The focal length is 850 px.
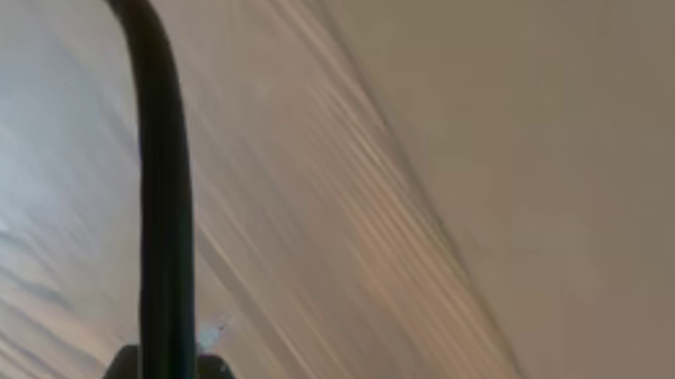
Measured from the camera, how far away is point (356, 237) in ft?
2.075

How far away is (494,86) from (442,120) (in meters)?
0.065

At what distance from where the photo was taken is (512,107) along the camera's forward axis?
542 millimetres

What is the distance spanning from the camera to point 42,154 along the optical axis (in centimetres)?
45.4

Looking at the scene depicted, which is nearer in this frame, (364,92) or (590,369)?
(364,92)

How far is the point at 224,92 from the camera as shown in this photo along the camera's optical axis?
533 millimetres

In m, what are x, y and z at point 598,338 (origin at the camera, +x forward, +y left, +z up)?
(0.678, -0.186, -0.107)

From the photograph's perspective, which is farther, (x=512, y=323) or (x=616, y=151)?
(x=512, y=323)

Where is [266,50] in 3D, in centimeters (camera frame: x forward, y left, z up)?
(55.2, 4.8, 9.2)

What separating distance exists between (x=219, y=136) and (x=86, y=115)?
0.096 metres

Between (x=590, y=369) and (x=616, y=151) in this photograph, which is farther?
(x=590, y=369)

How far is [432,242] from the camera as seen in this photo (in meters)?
0.689

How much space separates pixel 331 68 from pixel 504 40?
136 mm

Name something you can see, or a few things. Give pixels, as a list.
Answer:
- black cable [159,146]

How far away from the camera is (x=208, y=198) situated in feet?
1.762

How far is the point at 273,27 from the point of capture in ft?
1.819

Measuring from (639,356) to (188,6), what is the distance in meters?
0.407

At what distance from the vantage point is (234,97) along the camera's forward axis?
54.0 cm
